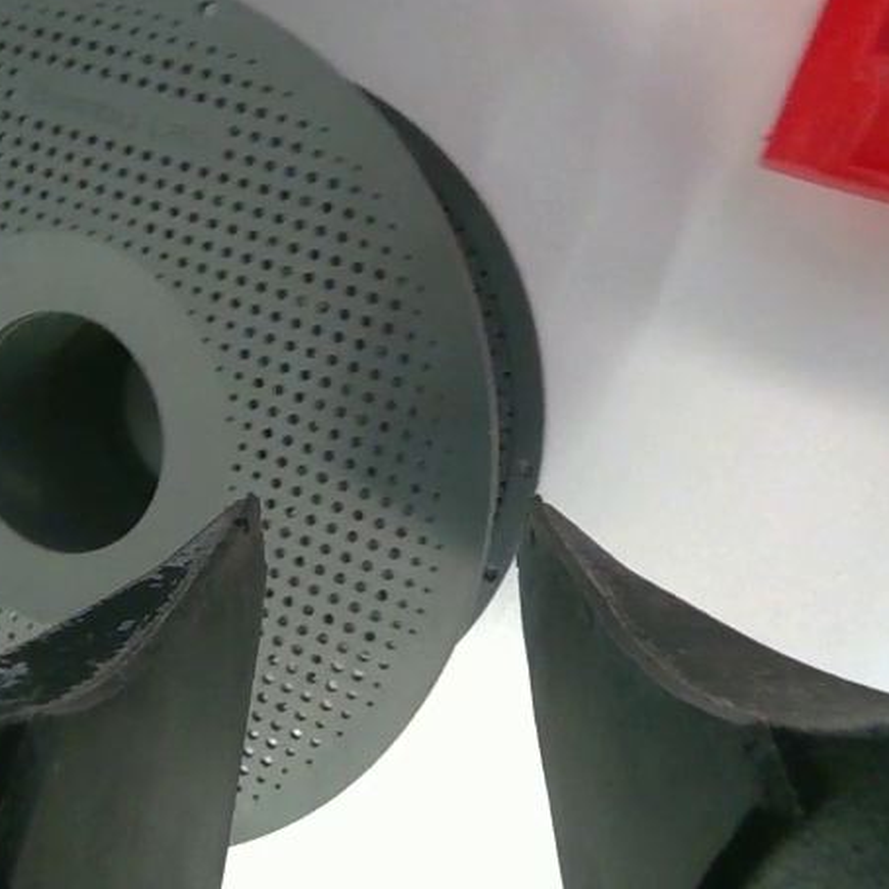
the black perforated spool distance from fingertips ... 78 millimeters
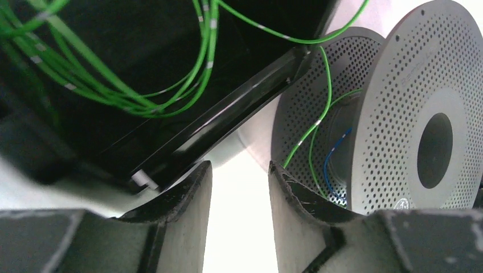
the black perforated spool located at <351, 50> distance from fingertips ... 144 millimeters
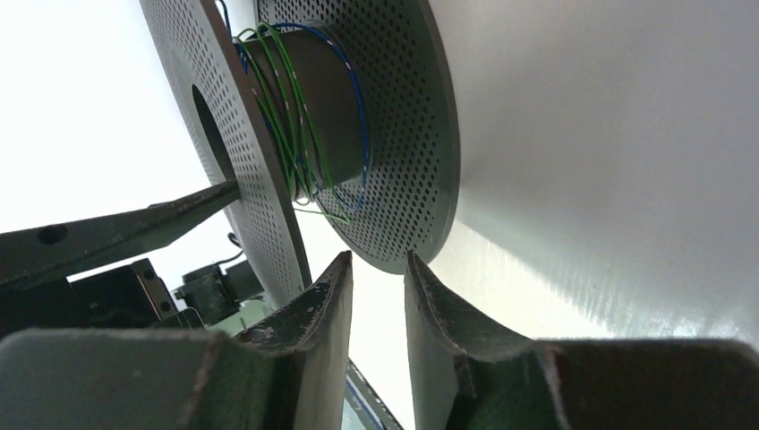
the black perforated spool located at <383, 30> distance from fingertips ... 87 millimeters
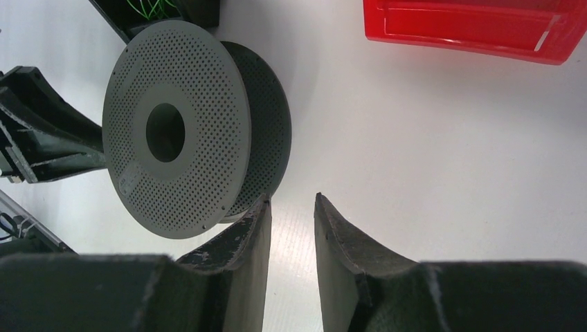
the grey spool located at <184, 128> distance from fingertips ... 174 millimeters
